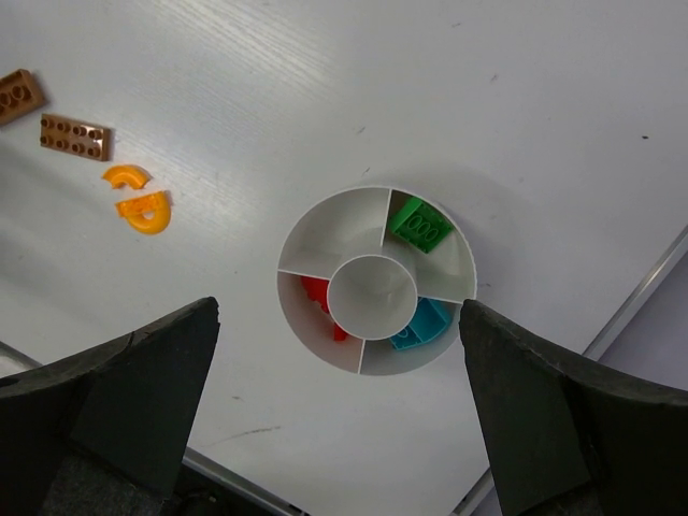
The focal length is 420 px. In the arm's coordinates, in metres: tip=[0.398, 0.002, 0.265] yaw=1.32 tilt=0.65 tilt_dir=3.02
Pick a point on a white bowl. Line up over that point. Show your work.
White bowl: pixel (324, 238)
Going straight down, the gripper lands at: (374, 217)
Error right in the image ≈ -0.045 m
Error up in the image ≈ -0.019 m
Image right, in the arm's axes = (cos(yaw), sin(yaw)) = (cos(1.32), sin(1.32)) = (0.248, 0.969)
Image up, in the arm's axes = (-sin(yaw), cos(yaw)) = (-0.969, 0.248)
Move = error right × image right + error up × image up = -0.045 × (0.248, 0.969) + (-0.019) × (-0.969, 0.248) = (0.007, -0.048) m
New position = tip + move = (0.398, 0.002) + (0.007, -0.048) = (0.405, -0.046) m
Length of the move = √(0.007² + (-0.048)²) = 0.049 m
Lined up before the move (within 0.02 m)? 0.049 ≥ 0.02, so no
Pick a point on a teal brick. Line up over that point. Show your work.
Teal brick: pixel (421, 324)
Going straight down, the gripper lands at: (374, 217)
Error right in the image ≈ 0.041 m
Error up in the image ≈ -0.078 m
Image right, in the arm's axes = (cos(yaw), sin(yaw)) = (cos(1.32), sin(1.32)) = (0.248, 0.969)
Image up, in the arm's axes = (-sin(yaw), cos(yaw)) = (-0.969, 0.248)
Move = error right × image right + error up × image up = 0.041 × (0.248, 0.969) + (-0.078) × (-0.969, 0.248) = (0.086, 0.020) m
New position = tip + move = (0.398, 0.002) + (0.086, 0.020) = (0.484, 0.022) m
Length of the move = √(0.086² + 0.020²) = 0.088 m
Lined up before the move (within 0.02 m)? 0.088 ≥ 0.02, so no
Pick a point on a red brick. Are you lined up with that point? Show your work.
Red brick: pixel (316, 287)
Going straight down, the gripper lands at: (374, 217)
Error right in the image ≈ -0.046 m
Error up in the image ≈ -0.054 m
Image right, in the arm's axes = (cos(yaw), sin(yaw)) = (cos(1.32), sin(1.32)) = (0.248, 0.969)
Image up, in the arm's axes = (-sin(yaw), cos(yaw)) = (-0.969, 0.248)
Move = error right × image right + error up × image up = -0.046 × (0.248, 0.969) + (-0.054) × (-0.969, 0.248) = (0.041, -0.058) m
New position = tip + move = (0.398, 0.002) + (0.041, -0.058) = (0.439, -0.056) m
Length of the move = √(0.041² + (-0.058)²) = 0.071 m
Lined up (within 0.02 m)? 0.071 ≥ 0.02, so no
